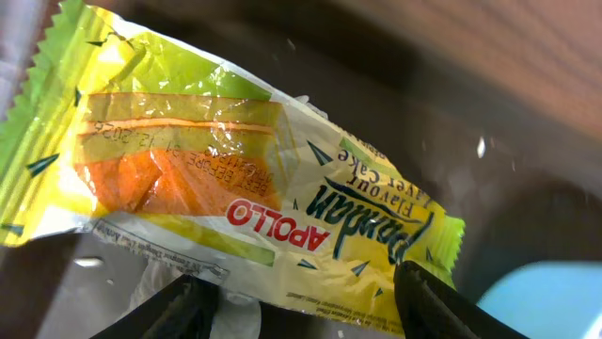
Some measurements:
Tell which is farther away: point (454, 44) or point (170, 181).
point (454, 44)

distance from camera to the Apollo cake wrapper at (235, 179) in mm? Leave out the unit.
72

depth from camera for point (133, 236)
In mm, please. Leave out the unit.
67

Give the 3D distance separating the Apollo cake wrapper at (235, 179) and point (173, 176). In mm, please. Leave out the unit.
14

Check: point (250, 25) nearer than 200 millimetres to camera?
Yes.

